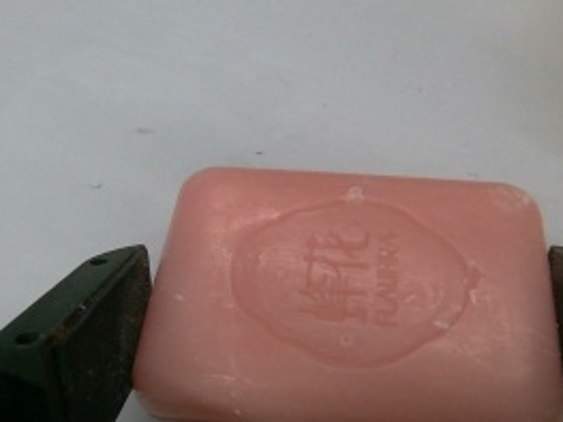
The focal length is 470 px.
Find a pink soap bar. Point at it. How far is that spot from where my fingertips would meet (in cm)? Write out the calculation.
Where the fingertips would meet: pixel (341, 288), depth ≈ 11.2 cm
Pink soap bar: pixel (350, 307), depth ≈ 8.4 cm
Forward = object depth - fingertip depth = 8.4 - 11.2 = -2.8 cm
Right of the fingertips ≈ -0.1 cm
Down from the fingertips ≈ 0.1 cm
Straight-line distance = √(forward² + right² + down²) = √((-2.8)² + (-0.1)² + 0.1²) = 2.8 cm
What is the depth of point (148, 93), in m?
0.147
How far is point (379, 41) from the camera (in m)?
0.152
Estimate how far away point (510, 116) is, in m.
0.136
